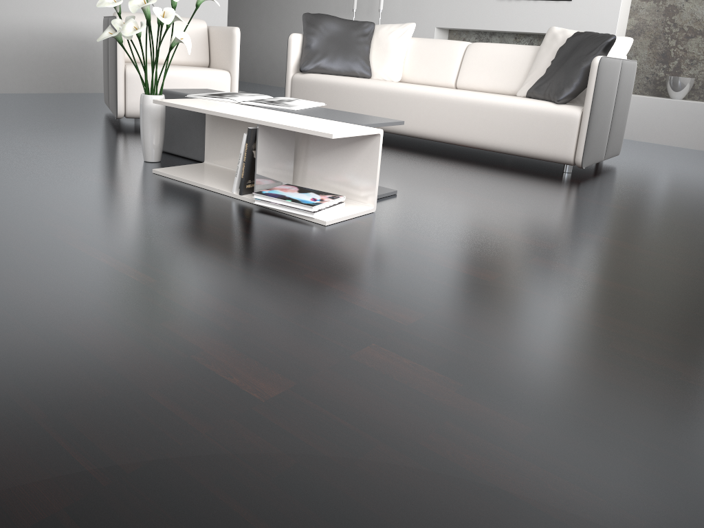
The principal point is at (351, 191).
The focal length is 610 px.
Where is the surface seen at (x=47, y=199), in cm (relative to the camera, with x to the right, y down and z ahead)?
(-105, 3, 209)

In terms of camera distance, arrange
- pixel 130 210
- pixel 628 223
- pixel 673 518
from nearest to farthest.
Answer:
pixel 673 518 < pixel 130 210 < pixel 628 223

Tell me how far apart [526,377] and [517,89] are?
123 inches

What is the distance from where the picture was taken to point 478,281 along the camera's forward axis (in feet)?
5.47

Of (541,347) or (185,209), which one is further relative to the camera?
(185,209)

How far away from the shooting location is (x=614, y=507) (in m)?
0.85

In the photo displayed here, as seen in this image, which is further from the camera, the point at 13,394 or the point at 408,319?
the point at 408,319

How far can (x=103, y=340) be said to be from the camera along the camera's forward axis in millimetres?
1184

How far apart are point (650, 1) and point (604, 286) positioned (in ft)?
15.0

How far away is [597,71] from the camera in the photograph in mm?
3196

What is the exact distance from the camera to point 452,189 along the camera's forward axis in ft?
9.12

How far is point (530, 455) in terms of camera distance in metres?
0.95

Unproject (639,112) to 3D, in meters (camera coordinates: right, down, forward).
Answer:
(2.51, -0.69, 5.29)

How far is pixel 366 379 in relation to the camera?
113 centimetres

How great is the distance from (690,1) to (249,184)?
183 inches

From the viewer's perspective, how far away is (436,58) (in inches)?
174

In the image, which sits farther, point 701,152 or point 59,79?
point 59,79

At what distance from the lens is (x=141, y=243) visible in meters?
1.74

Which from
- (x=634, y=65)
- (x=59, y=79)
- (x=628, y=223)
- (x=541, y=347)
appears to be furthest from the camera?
(x=59, y=79)

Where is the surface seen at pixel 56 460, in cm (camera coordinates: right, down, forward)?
(-42, 38, 85)

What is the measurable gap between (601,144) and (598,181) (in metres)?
0.37

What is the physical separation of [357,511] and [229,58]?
3.50 metres

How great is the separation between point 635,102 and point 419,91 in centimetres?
252
